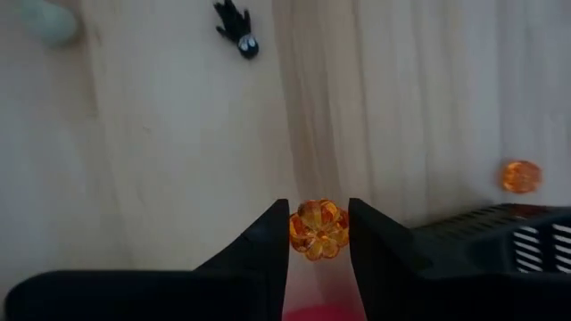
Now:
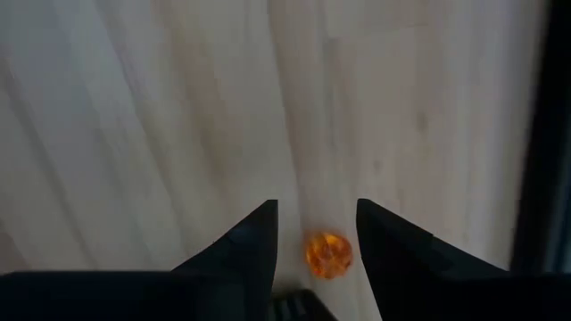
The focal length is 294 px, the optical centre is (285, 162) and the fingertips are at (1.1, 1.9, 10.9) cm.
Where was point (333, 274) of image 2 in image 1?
[527, 189]
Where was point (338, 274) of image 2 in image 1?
[532, 188]
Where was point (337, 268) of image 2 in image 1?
[531, 184]
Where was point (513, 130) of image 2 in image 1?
out of view
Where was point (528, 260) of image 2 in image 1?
out of view
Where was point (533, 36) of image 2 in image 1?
out of view
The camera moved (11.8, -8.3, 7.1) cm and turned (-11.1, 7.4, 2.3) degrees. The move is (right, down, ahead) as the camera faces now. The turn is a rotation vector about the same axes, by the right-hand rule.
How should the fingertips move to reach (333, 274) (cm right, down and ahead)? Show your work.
Match in image 1: (527, 189)
Lens distortion: small
Without the rotation = (527, 189) rotated by (11.1, -7.4, -2.3) degrees = (470, 124)
Shift in y = 124 - 274 = -150 px
Pixels from centre = 124 - 162 = -38 px
Depth = (focal length * move down - pixels from centre * move ahead) / shift = (294 * (-8.3) - (-38) * 7.1) / (-150) = (-2440.2 - (-269.8)) / (-150) = -2170.4 / (-150) = 14.5 cm
Right of the camera = (x - centre x) * depth / focal length = (333 - 285) * 14.5 / 294 = 2.4 cm
Down from the camera = (y - centre y) * depth / focal length = (274 - 162) * 14.5 / 294 = 5.5 cm
Offset = (right, down, depth) - fingertips = (2.4, 5.5, 14.5) - (1.1, 1.9, 10.9) = (1.3, 3.6, 3.6) cm
Between the fingers? no
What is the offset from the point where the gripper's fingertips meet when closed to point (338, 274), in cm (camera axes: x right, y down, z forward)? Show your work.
Match in image 1: (532, 188)
Lens distortion: small
Without the rotation = (532, 188) rotated by (11.1, -7.4, -2.3) degrees = (474, 123)
Shift in y = 123 - 274 = -151 px
Pixels from centre = 123 - 162 = -39 px
Depth = (focal length * move down - pixels from centre * move ahead) / shift = (294 * (-8.3) - (-39) * 7.1) / (-151) = (-2440.2 - (-276.9)) / (-151) = -2163.3 / (-151) = 14.3 cm
Right of the camera = (x - centre x) * depth / focal length = (338 - 285) * 14.3 / 294 = 2.6 cm
Down from the camera = (y - centre y) * depth / focal length = (274 - 162) * 14.3 / 294 = 5.4 cm
Offset = (right, down, depth) - fingertips = (2.6, 5.4, 14.3) - (1.1, 1.9, 10.9) = (1.5, 3.5, 3.4) cm
Between the fingers? no
